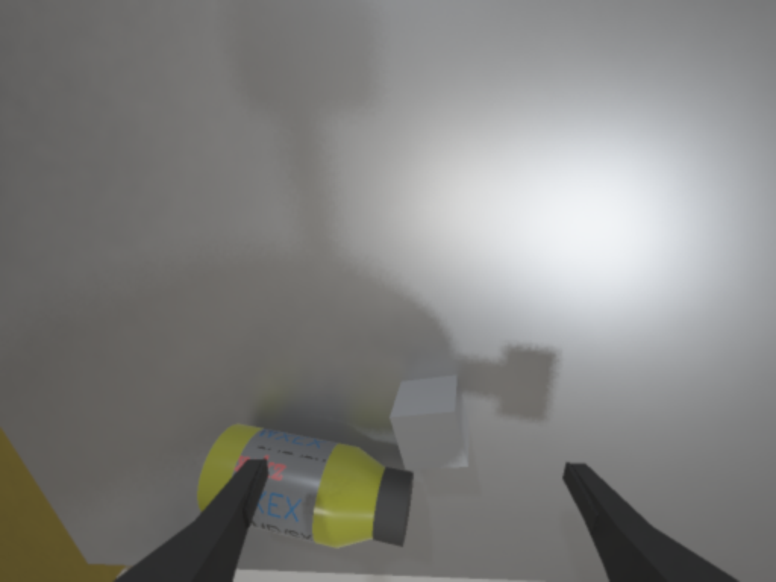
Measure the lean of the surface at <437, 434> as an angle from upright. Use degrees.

90

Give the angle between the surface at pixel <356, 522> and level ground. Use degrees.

29

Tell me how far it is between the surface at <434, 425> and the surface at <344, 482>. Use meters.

0.049

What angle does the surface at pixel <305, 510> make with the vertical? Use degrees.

66

